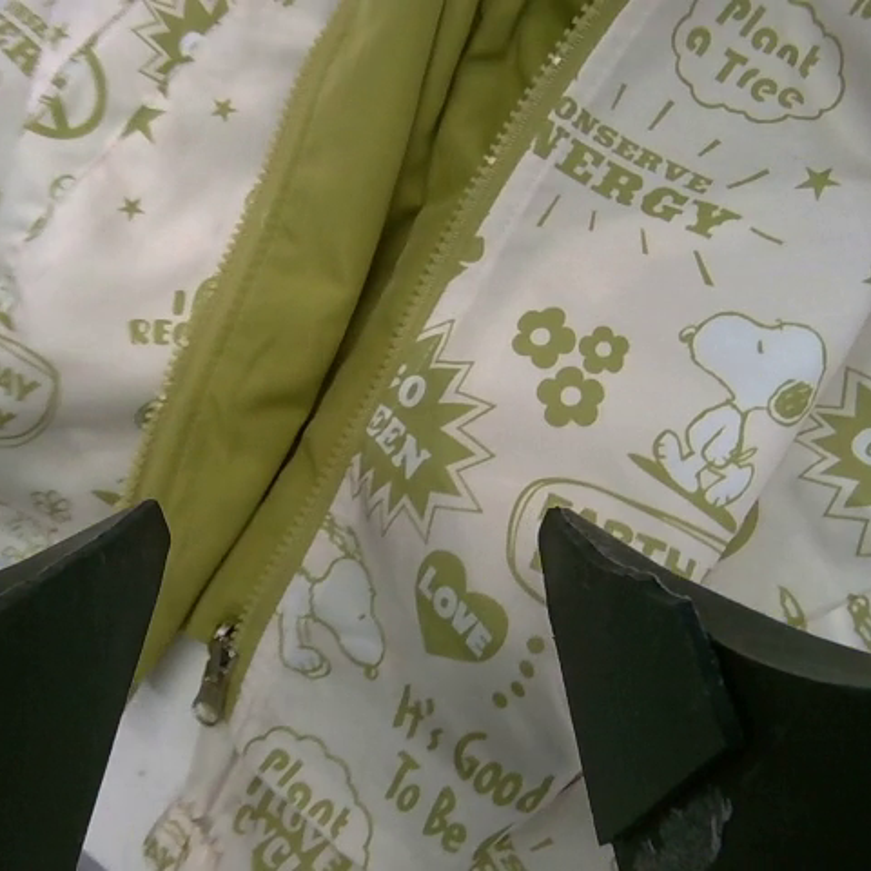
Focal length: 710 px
If this shot were displayed mirrored, like a selfie preview, is the metal zipper slider at x=209, y=703 on the right or left of the zipper teeth at x=572, y=37? -> Right
Reading the camera's view from left to right, is the gripper reached after the zipper teeth at x=572, y=37? -> No
A hand reaching in from which edge of the photo is less likely to knock the metal zipper slider at x=209, y=703, right or left? -> Right
